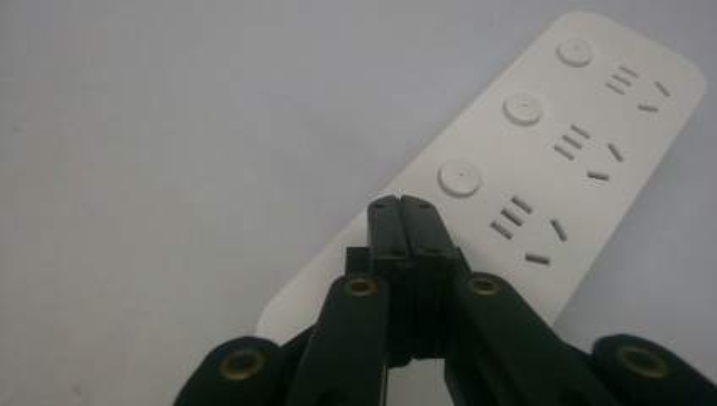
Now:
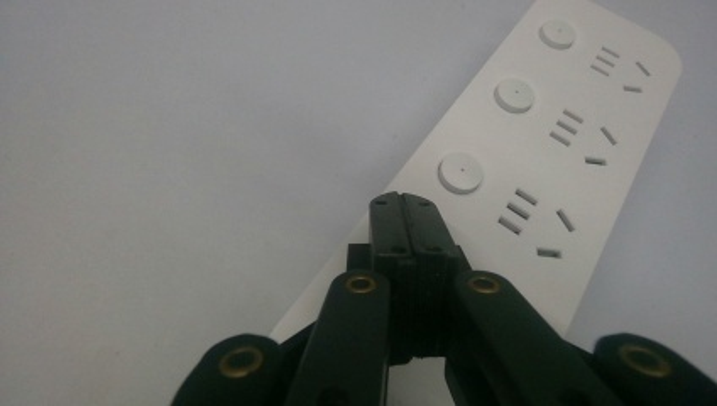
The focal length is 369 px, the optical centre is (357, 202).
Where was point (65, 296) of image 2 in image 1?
[105, 262]
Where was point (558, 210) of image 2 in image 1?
[553, 220]
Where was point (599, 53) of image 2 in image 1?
[616, 72]
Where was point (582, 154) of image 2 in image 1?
[585, 168]
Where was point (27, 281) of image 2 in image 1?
[78, 246]
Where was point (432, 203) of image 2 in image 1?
[431, 205]
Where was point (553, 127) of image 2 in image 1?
[558, 141]
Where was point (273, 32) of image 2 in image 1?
[306, 44]
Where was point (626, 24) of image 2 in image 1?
[649, 44]
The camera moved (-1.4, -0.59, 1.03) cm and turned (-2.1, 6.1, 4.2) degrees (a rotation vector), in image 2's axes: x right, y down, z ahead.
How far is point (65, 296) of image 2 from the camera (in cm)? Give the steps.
Same point in image 1: (105, 262)
Lens distortion: small
With the camera's turn undone = (105, 262) rotated by (2.1, -6.1, -4.2) degrees = (50, 274)
Parallax in y = 274 - 296 = -22 px
Pixels from centre = 274 - 202 = 72 px
Depth = (focal length * move down - pixels from centre * move ahead) / parallax = (369 * (-0.59) - 72 * 1.03) / (-22) = (-217.71 - 74.16) / (-22) = -291.87 / (-22) = 13.3 cm
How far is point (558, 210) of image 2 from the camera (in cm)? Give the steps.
Same point in image 1: (553, 220)
Lens distortion: small
With the camera's turn undone = (553, 220) rotated by (2.1, -6.1, -4.2) degrees = (505, 194)
Parallax in x = 505 - 558 = -53 px
Pixels from centre = 505 - 357 = 148 px
Depth = (focal length * move right - pixels from centre * move ahead) / parallax = (369 * (-1.4) - 148 * 1.03) / (-53) = (-516.6 - 152.44) / (-53) = -669.04 / (-53) = 12.6 cm
